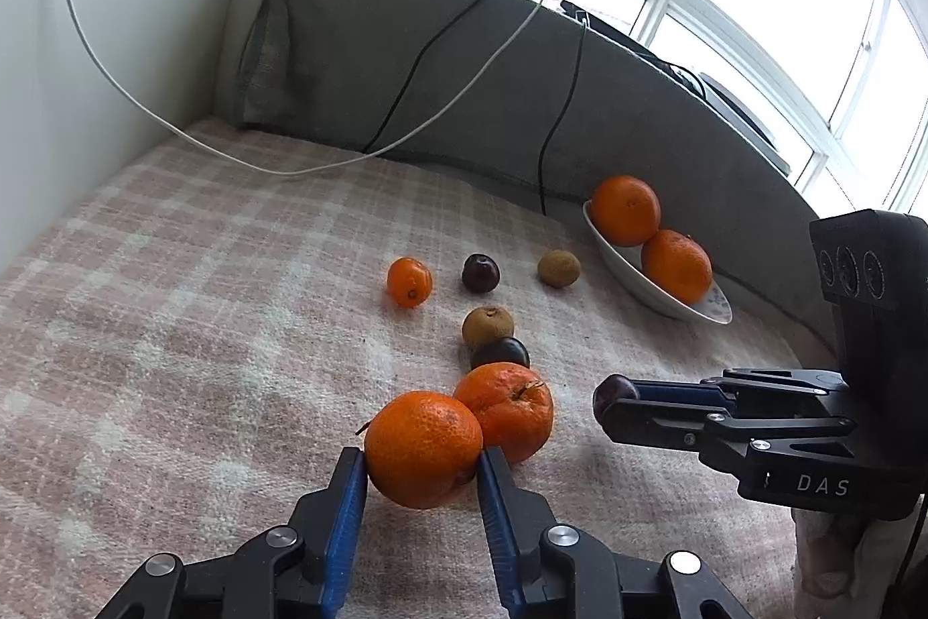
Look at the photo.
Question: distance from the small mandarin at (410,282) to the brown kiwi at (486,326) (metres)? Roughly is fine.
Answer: The direct distance between the small mandarin at (410,282) and the brown kiwi at (486,326) works out to 0.04 metres.

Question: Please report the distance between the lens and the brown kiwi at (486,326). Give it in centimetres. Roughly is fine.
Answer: The brown kiwi at (486,326) appears at a camera distance of 19 centimetres.

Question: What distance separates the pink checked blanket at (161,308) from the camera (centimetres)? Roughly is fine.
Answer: Looking through the camera, the pink checked blanket at (161,308) is about 16 centimetres away.

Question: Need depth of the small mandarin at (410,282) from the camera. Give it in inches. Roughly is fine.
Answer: Relative to the camera, the small mandarin at (410,282) sits at a depth of 8 inches.

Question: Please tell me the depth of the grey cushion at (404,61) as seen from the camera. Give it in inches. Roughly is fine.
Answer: Relative to the camera, the grey cushion at (404,61) sits at a depth of 12 inches.

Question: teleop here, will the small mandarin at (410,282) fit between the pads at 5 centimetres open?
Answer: yes

